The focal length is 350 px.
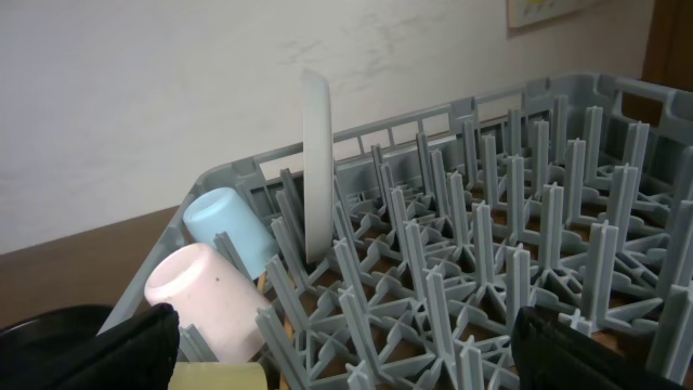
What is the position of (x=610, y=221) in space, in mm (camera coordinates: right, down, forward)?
(236, 24, 307)

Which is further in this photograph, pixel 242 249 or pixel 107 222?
pixel 107 222

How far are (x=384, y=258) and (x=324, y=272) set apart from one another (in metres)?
0.06

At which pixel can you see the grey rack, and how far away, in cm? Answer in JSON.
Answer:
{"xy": [434, 114], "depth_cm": 44.0}

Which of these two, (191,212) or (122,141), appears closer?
(191,212)

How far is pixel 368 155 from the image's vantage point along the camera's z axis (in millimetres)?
462

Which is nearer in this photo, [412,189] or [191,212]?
[191,212]

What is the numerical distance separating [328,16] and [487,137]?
30.4 centimetres

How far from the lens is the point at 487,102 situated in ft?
1.43

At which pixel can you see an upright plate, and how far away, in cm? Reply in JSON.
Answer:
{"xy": [315, 163], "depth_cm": 26.3}

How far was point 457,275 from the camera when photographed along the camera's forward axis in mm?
312

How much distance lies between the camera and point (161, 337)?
0.285 ft

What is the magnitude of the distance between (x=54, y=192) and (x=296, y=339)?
58.8 centimetres

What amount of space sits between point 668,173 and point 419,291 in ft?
0.91

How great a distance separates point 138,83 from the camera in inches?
21.47

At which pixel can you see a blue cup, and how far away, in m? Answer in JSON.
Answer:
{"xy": [226, 226], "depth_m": 0.343}

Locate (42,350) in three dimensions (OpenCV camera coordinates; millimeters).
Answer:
(-329, 171, 381)

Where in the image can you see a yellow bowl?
(222,376)

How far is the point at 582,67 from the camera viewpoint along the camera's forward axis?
0.59m

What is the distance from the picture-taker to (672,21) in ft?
1.70

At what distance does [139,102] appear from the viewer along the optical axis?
0.56 metres

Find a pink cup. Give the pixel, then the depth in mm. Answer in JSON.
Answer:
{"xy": [206, 298], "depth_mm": 255}
